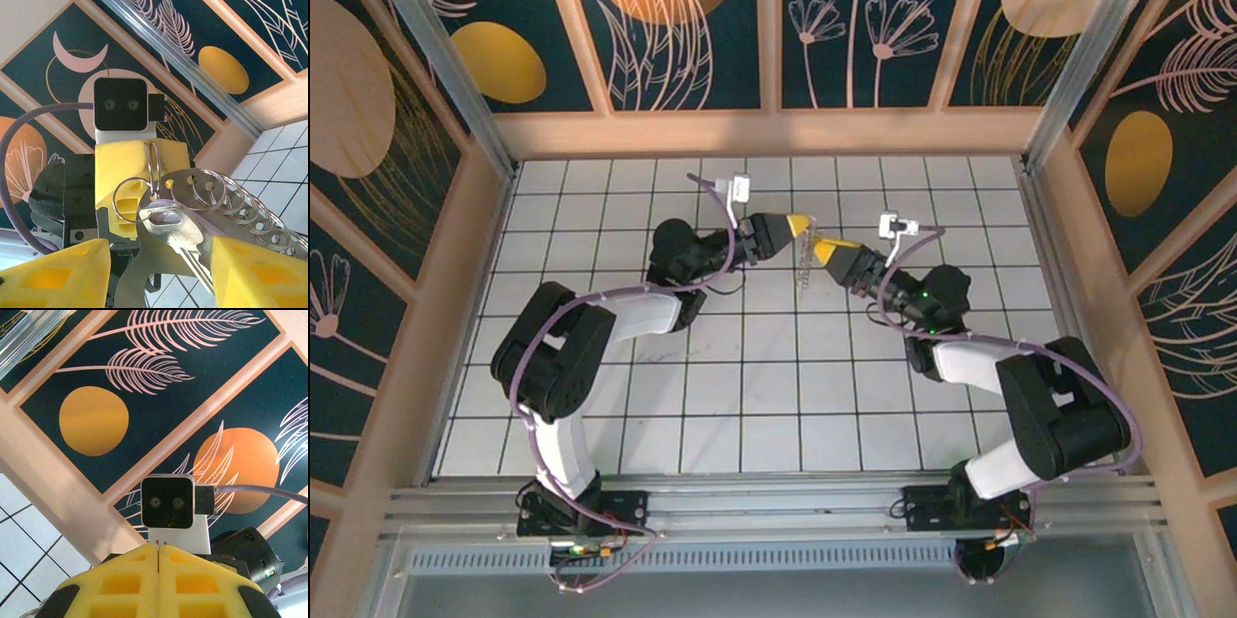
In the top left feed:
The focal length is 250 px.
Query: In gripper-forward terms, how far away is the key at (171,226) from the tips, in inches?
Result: Something like 0.7 in.
